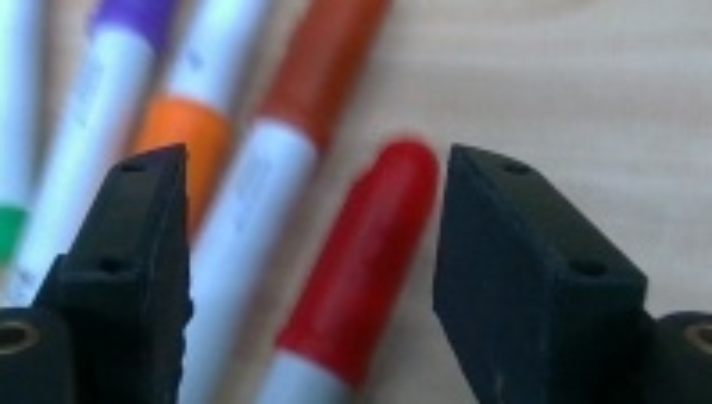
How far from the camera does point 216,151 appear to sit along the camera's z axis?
0.501ft

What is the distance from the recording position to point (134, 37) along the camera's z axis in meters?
0.160

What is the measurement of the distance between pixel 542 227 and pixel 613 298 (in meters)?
0.011

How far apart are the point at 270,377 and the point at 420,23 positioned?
8.5 cm

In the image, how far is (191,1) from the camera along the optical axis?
0.177 meters

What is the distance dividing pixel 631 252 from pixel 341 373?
61 mm

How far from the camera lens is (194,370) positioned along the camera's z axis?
137mm

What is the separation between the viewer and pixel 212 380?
0.140m

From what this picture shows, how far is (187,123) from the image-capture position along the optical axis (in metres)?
0.151

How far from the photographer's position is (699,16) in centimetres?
17.4

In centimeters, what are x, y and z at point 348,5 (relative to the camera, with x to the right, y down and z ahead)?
(-0.2, -4.1, 16.1)

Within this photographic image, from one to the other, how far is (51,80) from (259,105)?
5.3cm

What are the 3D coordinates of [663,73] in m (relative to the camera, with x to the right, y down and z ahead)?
(0.062, -0.027, 0.170)

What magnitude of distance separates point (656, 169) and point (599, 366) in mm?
93

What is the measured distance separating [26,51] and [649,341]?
0.455 ft

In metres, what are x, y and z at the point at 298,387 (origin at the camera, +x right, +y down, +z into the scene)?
(-0.010, 0.032, 0.134)

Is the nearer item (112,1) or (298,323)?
(298,323)

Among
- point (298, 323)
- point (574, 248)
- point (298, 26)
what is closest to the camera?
point (574, 248)

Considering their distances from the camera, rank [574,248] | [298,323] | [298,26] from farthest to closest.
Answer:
1. [298,26]
2. [298,323]
3. [574,248]

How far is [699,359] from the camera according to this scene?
73 millimetres

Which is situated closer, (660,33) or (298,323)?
(298,323)

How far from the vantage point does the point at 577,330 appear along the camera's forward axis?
7.7 centimetres
